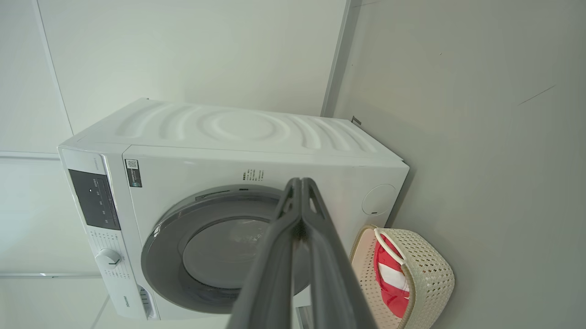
What distance is the cream basket from the camera at? 479 mm
Give a pixel on a dial, and its distance along the optical axis in mm. (108, 257), 527 mm
Estimate depth: the white washing machine at (238, 132). 613 mm
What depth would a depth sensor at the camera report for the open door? open door not visible
Along the viewing direction, how far away is the spot at pixel (328, 101)? 1078 mm
